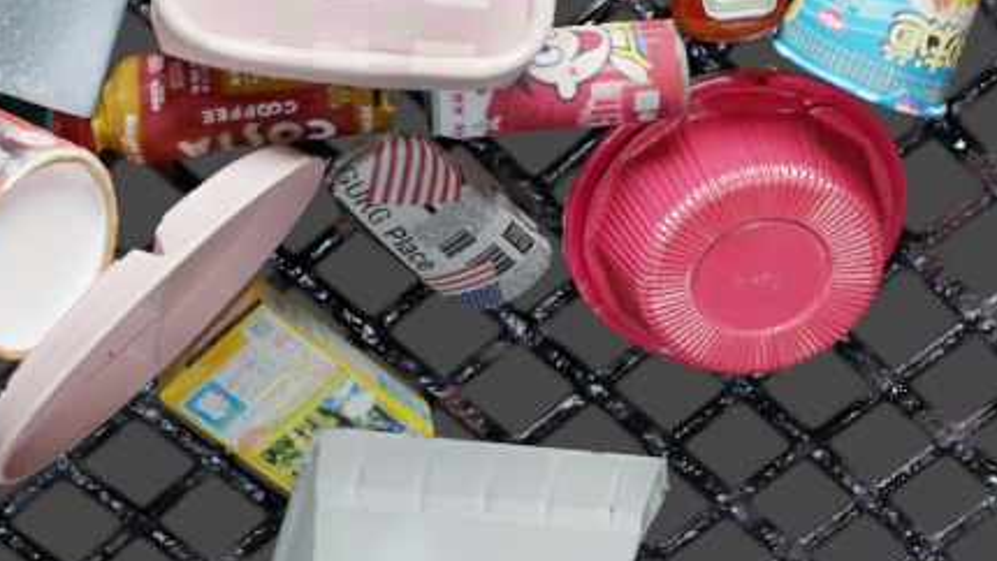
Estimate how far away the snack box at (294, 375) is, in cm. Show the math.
Edge pixels: (250, 287), (433, 435)
Physical span ~ 13.3 cm
Apparent span = sqrt((433 - 250)**2 + (435 - 287)**2) = 235 px
Focal length ~ 2130 px
Distance = focal length * physical span / apparent span = 2130 * 13.3 / 235 = 120.5 cm
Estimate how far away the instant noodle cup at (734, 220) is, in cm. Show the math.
Edge pixels: (562, 223), (904, 220)
Physical span ~ 18.7 cm
Apparent span = sqrt((904 - 562)**2 + (223 - 220)**2) = 342 px
Distance = focal length * physical span / apparent span = 2130 * 18.7 / 342 = 116.5 cm
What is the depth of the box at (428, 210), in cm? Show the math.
Edge pixels: (356, 145), (522, 295)
Physical span ~ 12.0 cm
Apparent span = sqrt((522 - 356)**2 + (295 - 145)**2) = 224 px
Distance = focal length * physical span / apparent span = 2130 * 12.0 / 224 = 114.1 cm
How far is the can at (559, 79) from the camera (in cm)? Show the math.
Edge pixels: (428, 95), (688, 70)
Physical span ~ 13.7 cm
Apparent span = sqrt((688 - 428)**2 + (95 - 70)**2) = 261 px
Distance = focal length * physical span / apparent span = 2130 * 13.7 / 261 = 111.8 cm
